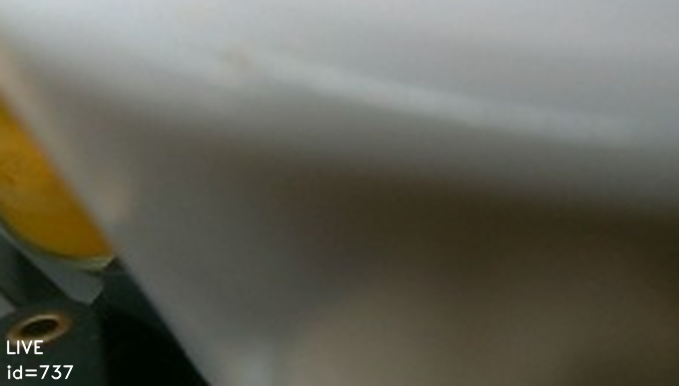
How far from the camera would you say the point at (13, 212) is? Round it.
16 centimetres
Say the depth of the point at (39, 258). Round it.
18 centimetres
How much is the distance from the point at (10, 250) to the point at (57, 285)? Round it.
2 centimetres
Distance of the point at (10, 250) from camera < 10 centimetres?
no
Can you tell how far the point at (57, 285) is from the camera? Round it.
18 centimetres
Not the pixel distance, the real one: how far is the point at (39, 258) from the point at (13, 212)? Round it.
2 centimetres
